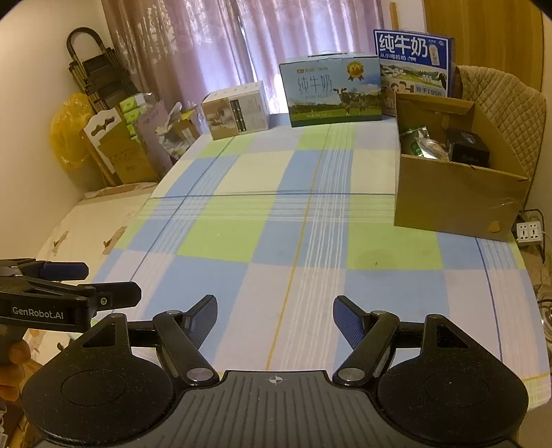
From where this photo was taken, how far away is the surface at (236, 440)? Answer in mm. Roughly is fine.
roughly 37 mm
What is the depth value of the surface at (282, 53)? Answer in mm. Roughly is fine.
roughly 1306 mm
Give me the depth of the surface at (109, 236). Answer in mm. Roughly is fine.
roughly 1039 mm
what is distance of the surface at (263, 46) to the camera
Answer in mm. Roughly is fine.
roughly 1278 mm
